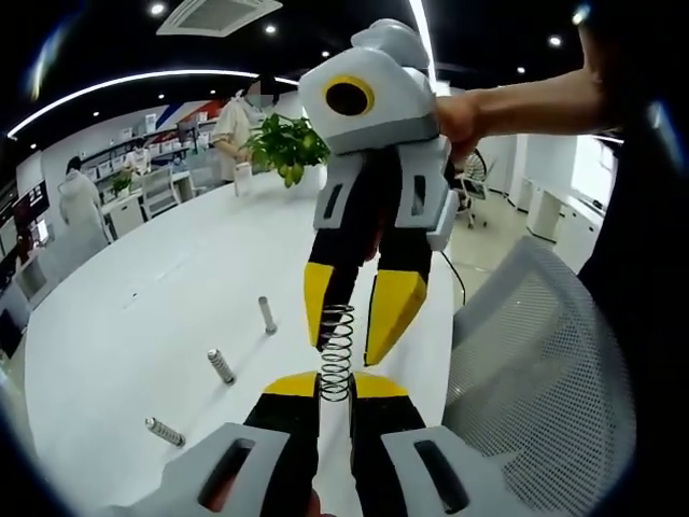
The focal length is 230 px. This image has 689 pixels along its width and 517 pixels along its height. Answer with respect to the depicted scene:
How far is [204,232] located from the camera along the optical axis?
59.8cm

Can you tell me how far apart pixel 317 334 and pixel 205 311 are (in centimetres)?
29.7

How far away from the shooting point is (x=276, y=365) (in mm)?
251

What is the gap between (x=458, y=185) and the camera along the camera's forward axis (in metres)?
2.452

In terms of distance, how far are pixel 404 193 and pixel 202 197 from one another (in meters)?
1.192

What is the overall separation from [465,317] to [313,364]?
22.6 cm

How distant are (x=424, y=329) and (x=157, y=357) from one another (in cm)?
39.4

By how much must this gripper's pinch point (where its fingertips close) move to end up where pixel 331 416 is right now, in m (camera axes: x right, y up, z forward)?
(-0.011, -0.093, 0.083)

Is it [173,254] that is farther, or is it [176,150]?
[176,150]

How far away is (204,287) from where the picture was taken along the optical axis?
37.7 cm

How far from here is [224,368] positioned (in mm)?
211

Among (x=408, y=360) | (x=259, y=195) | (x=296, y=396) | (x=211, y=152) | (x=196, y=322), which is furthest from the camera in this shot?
(x=211, y=152)

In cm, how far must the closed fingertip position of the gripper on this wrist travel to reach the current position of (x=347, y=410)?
12.6

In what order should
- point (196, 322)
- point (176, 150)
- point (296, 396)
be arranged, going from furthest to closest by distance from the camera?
1. point (176, 150)
2. point (196, 322)
3. point (296, 396)

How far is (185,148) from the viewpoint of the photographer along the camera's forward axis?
3678 millimetres

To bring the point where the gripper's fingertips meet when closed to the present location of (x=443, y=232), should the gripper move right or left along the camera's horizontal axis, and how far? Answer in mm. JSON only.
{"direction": "right", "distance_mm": 47}

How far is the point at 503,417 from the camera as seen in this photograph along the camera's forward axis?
166mm

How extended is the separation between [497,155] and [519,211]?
1520 mm

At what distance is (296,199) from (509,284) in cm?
73.1

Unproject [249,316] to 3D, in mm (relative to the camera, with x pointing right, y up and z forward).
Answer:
(-134, -71, 321)

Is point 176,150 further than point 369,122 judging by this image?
Yes

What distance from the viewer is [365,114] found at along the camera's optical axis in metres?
0.103

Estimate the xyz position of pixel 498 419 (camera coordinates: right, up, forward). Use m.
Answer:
(0.185, -0.173, 0.168)

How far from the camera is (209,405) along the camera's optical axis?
195 millimetres

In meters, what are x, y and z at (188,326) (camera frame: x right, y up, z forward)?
(-0.234, -0.090, 0.294)

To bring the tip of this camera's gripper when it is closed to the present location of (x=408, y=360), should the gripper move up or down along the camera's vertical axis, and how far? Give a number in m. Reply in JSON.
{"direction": "down", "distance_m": 0.053}
